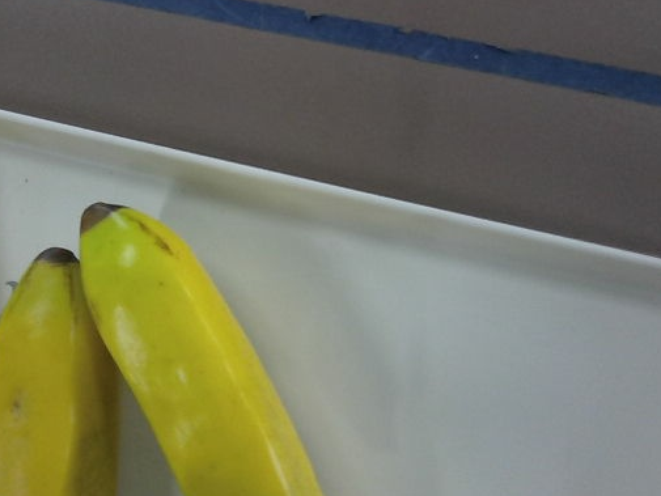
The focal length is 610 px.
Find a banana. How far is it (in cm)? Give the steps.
Pixel: (187, 360)
Edge pixels: (135, 394), (247, 337)
Apparent size = √((247 − 135)² + (394 − 337)²) = 126 px
Actual size ≈ 3.3 cm
Distance = focal length × actual size / apparent size = 610 × 3.3 / 126 = 16.0 cm
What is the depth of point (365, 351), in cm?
18.7
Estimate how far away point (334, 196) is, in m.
0.192
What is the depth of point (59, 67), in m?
0.219
